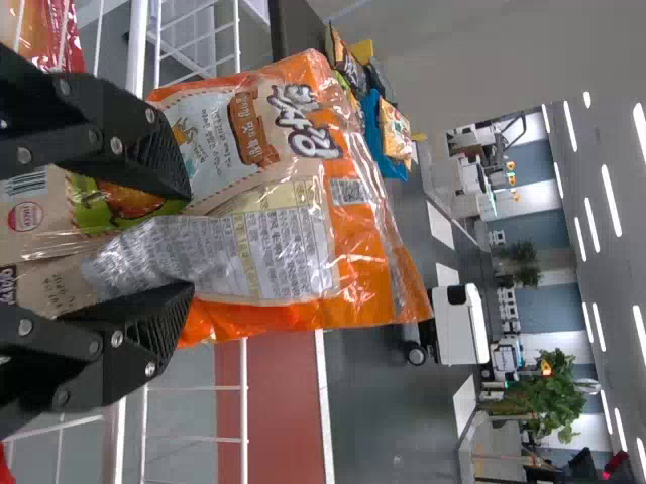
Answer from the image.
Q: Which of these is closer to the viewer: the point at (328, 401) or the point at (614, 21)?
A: The point at (614, 21).
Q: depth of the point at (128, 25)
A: 4.9 ft.
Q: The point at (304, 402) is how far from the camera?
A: 7.1 ft.
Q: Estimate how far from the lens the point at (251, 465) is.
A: 5.7 ft.
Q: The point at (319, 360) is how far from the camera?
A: 7.8 ft.
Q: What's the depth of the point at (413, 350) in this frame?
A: 12.2 ft.
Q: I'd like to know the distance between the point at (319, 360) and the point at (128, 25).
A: 6.2 ft.
